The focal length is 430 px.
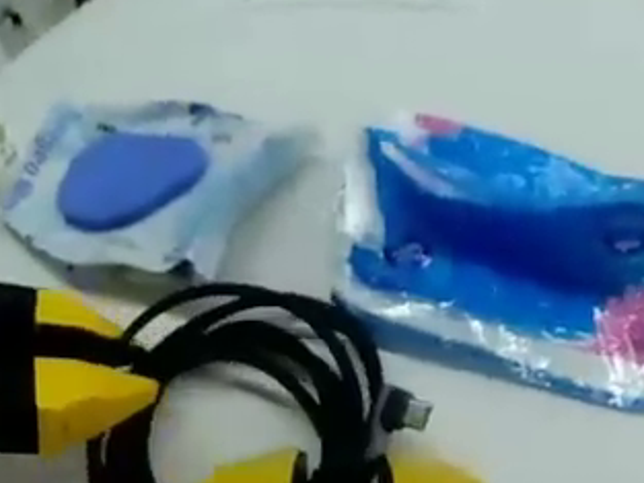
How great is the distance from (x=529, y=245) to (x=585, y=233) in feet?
0.068

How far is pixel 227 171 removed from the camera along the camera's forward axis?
21.4 cm

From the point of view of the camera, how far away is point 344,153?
21.9 cm

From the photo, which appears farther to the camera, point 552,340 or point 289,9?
point 289,9

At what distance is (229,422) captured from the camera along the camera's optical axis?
142 millimetres

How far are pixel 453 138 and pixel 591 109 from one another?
0.363 ft

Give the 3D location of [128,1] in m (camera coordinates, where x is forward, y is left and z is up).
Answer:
(0.586, 0.317, 0.397)

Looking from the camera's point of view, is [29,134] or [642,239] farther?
[29,134]

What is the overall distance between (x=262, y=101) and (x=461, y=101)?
123 mm

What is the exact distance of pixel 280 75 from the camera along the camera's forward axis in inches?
11.24

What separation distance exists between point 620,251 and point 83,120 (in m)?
0.326

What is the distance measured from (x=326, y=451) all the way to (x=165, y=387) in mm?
70

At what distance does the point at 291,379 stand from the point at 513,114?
180 millimetres

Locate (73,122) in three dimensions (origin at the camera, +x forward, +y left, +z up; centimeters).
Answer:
(27.2, 18.0, 8.8)

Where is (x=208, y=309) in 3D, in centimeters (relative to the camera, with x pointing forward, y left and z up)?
(16.0, 4.3, -2.5)

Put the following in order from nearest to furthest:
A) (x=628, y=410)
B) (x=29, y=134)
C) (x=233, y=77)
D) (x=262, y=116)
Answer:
(x=628, y=410) → (x=262, y=116) → (x=233, y=77) → (x=29, y=134)

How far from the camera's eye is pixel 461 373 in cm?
13.8

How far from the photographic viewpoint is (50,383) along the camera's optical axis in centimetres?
10.7

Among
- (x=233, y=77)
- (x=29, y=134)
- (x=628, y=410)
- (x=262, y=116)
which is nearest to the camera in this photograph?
(x=628, y=410)

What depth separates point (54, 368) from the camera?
112 millimetres

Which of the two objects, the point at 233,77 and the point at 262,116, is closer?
the point at 262,116

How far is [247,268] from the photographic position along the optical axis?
7.24 inches

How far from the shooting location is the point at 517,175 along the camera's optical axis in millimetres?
158
